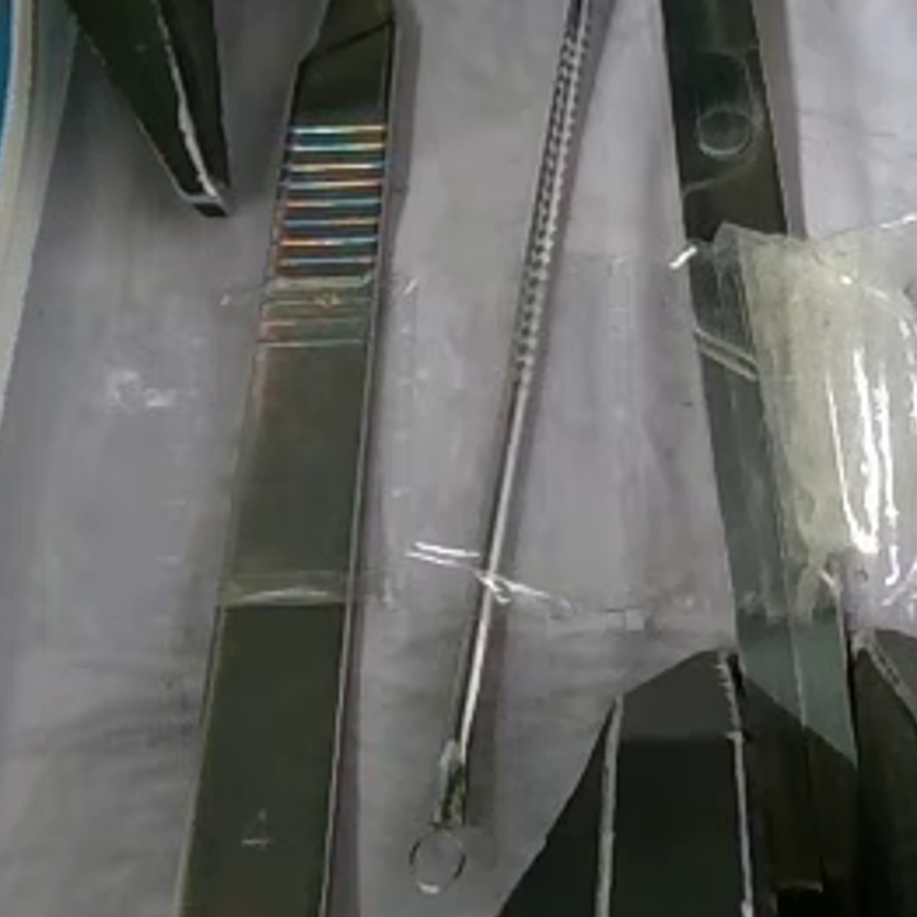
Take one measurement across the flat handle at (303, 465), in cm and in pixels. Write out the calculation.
True span ≈ 1.0 cm
Opposite edges: (239, 457), (364, 473)
Span in the image = √((364 − 239)² + (473 − 457)²) = 126 px
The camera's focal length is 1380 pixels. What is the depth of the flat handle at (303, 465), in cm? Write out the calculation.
Distance from the camera = focal length × true span ÷ span in the image = 1380 × 1.0 ÷ 126 = 11.0 cm
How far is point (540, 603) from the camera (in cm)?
10.8
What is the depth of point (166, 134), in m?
0.115
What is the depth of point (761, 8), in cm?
12.8
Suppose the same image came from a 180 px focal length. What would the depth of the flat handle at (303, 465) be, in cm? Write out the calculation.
Distance from the camera = focal length × true span ÷ span in the image = 180 × 1.0 ÷ 126 = 1.4 cm
